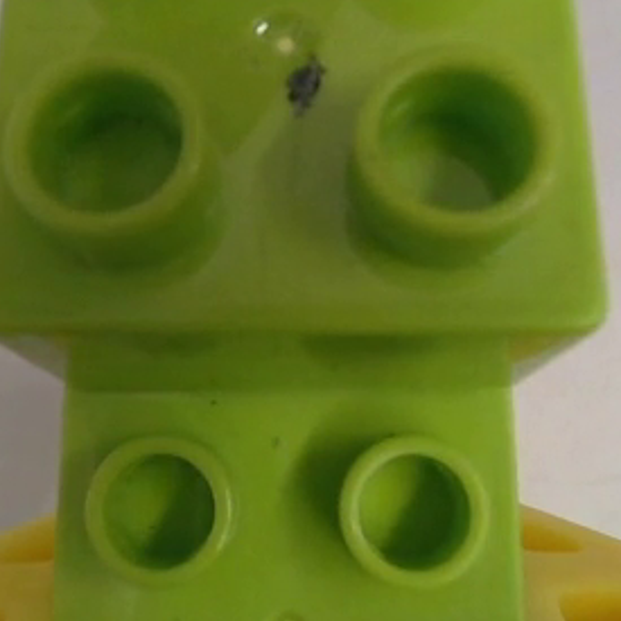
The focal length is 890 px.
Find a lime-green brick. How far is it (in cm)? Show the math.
Position in the image: (299, 547)
Edge pixels: (57, 548), (518, 548)
Size in pixels = 518 − 57 = 461 px
Physical size ≈ 2.9 cm
Distance from the camera = focal length × physical size ÷ size in pixels = 890 × 2.9 ÷ 461 = 5.6 cm
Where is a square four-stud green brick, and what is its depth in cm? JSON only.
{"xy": [294, 62], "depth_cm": 5.3}
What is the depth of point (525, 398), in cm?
16.4
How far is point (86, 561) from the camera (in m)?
0.055
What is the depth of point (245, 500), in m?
0.054
